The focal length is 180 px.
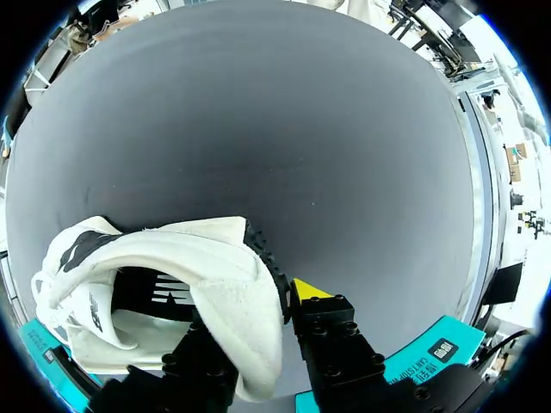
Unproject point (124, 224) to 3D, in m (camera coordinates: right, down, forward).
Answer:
(-0.144, 0.014, 0.131)

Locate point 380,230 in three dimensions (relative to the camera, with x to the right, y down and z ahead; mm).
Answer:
(117, 21, 174)

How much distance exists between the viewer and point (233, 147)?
14.9 centimetres

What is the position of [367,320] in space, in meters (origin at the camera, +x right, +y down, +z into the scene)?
(0.115, 0.135, 0.174)

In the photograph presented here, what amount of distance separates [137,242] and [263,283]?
0.065 metres

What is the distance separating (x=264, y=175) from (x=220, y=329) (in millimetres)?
123

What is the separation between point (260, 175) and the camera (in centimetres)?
15.3

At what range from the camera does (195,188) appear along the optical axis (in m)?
0.144

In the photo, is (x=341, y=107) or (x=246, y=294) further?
(x=341, y=107)

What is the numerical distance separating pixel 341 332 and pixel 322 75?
23.6 centimetres

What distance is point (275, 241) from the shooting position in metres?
0.155

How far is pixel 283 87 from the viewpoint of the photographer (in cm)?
15.6

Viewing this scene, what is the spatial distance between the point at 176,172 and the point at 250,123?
0.080 metres

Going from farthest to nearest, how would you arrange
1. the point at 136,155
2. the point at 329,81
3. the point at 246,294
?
the point at 329,81
the point at 136,155
the point at 246,294

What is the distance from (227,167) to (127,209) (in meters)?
0.107

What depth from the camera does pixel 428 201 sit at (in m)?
0.191

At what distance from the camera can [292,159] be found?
0.157m

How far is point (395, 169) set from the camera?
0.584 ft

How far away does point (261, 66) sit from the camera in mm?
152

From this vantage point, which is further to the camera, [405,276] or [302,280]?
[405,276]

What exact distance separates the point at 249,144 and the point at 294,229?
3.33 inches

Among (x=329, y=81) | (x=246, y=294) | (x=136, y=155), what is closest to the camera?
(x=246, y=294)

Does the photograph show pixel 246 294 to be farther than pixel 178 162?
No
